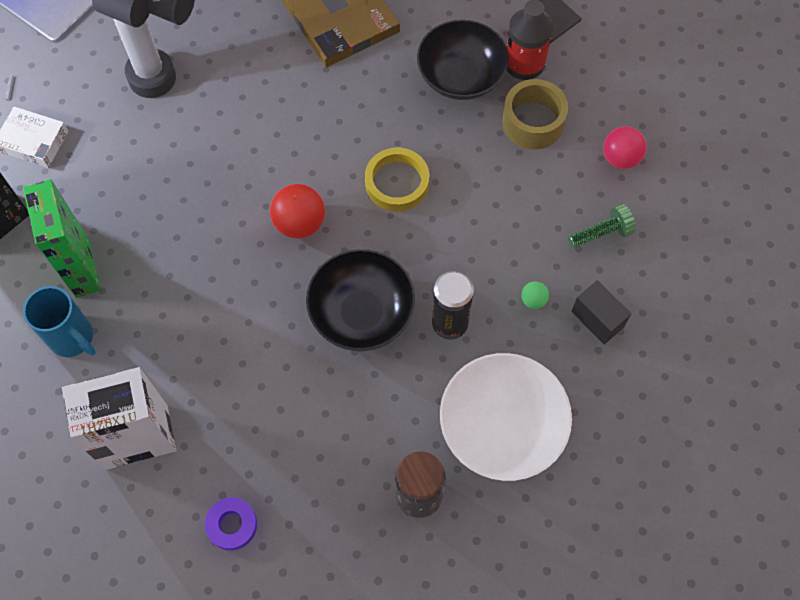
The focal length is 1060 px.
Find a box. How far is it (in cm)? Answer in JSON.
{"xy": [31, 137], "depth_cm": 163.9}
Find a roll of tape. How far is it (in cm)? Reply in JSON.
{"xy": [537, 95], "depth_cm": 167.4}
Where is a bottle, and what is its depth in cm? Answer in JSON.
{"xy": [529, 41], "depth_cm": 161.7}
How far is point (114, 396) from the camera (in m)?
1.329
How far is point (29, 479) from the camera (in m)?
1.463
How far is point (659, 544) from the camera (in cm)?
142.7
